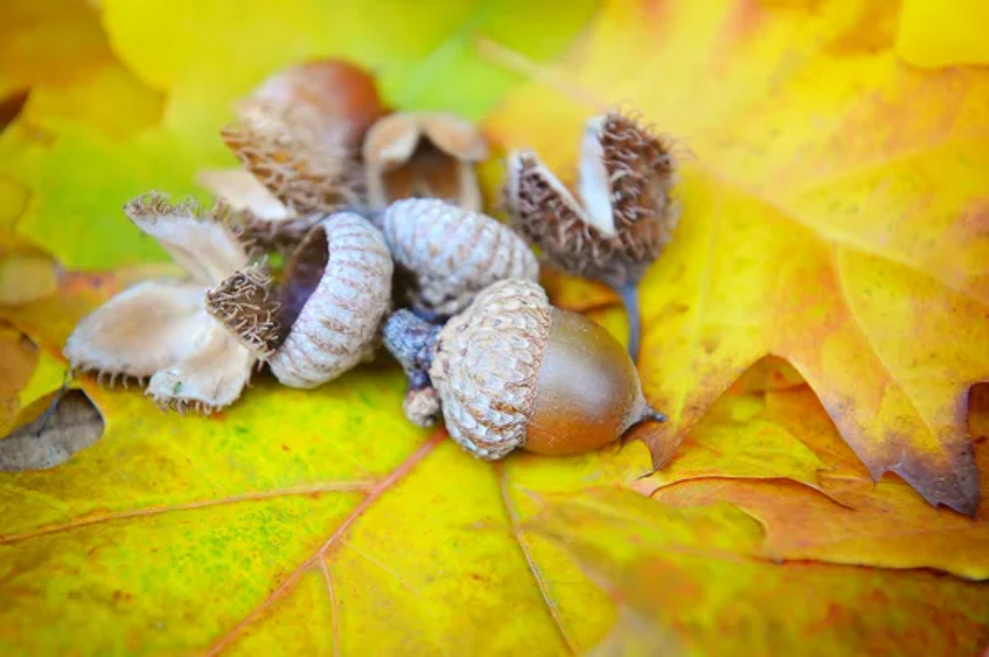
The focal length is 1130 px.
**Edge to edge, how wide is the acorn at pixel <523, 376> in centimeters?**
1.7 cm

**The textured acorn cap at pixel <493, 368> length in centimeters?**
1.7 cm

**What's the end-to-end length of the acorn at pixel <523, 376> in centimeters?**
2.8 cm

